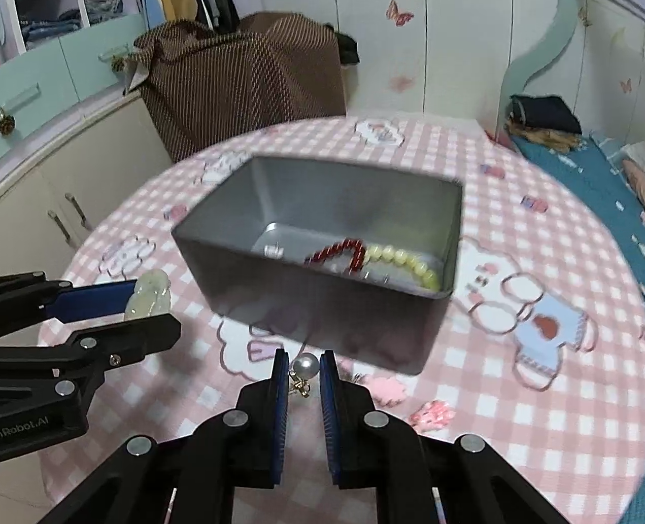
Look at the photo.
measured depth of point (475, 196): 27.4 centimeters
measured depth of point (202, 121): 83.6 centimeters
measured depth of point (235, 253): 14.0 centimeters
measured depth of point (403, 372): 15.7 centimeters
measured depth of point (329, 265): 21.9 centimeters
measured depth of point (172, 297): 21.2 centimeters
